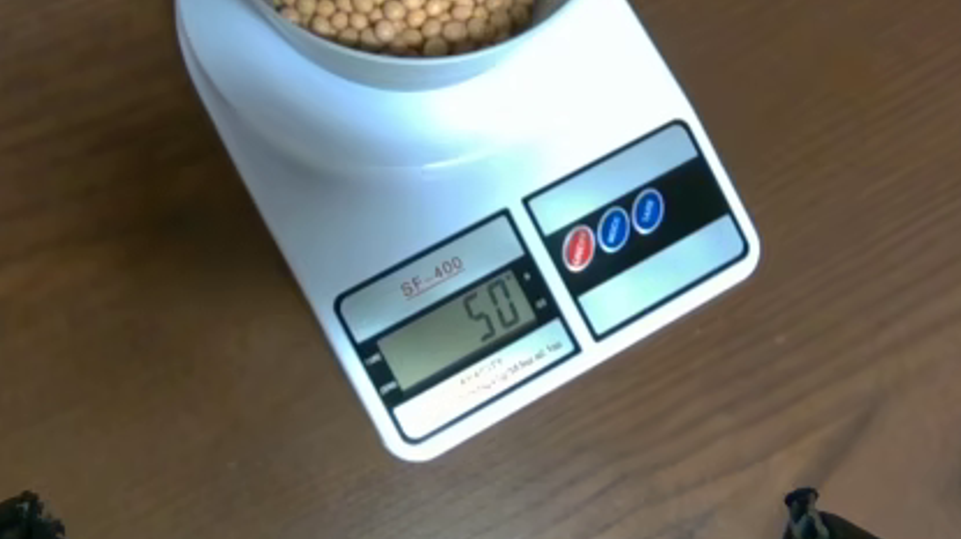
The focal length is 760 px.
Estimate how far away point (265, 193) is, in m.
0.25
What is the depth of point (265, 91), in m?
0.24
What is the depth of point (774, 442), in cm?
27.3
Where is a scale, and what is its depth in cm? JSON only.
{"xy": [505, 218], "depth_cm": 25.6}
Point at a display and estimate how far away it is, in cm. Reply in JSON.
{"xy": [480, 320], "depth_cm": 25.3}
